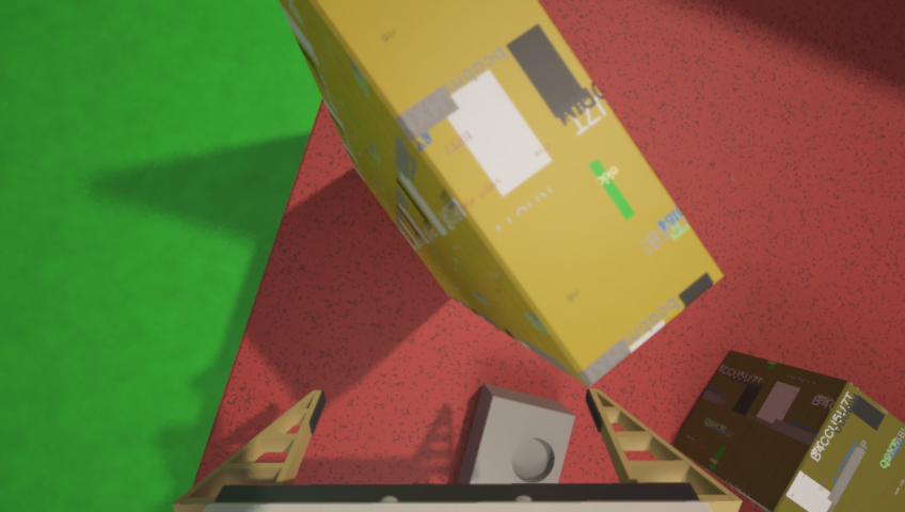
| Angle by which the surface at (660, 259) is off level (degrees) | 0 |
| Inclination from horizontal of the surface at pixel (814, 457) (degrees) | 1 |
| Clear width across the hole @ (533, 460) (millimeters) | 26 |
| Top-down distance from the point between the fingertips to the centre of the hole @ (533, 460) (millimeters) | 84 |
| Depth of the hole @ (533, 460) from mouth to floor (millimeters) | 6 |
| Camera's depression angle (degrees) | 82 |
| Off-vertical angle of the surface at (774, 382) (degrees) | 0 |
